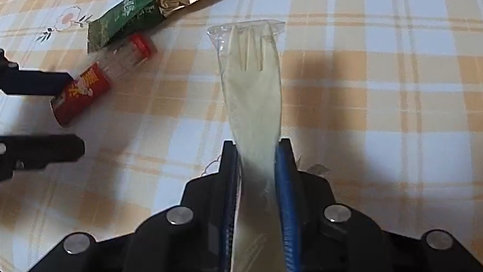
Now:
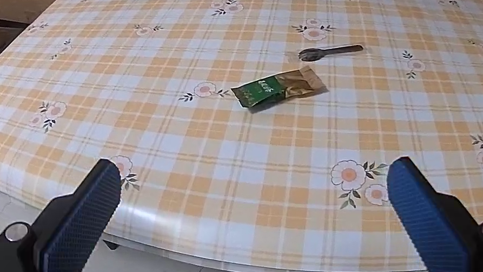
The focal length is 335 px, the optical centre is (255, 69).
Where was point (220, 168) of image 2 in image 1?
hidden
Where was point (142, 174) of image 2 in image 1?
out of view
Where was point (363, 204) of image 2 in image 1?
hidden
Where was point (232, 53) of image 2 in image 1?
out of view
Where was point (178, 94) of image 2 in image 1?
[39, 31]
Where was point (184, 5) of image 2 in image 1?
out of view
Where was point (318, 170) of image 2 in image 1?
[177, 170]
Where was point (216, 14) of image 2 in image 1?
out of view
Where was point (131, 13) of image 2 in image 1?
out of view
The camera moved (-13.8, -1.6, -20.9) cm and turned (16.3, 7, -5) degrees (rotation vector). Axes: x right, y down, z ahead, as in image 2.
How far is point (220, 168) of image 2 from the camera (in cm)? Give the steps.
Match in image 1: hidden, so can't triangulate
Estimated depth ≈ 36.3 cm
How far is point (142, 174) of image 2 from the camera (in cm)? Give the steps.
Match in image 1: out of view, so can't triangulate
Estimated depth ≈ 35.9 cm
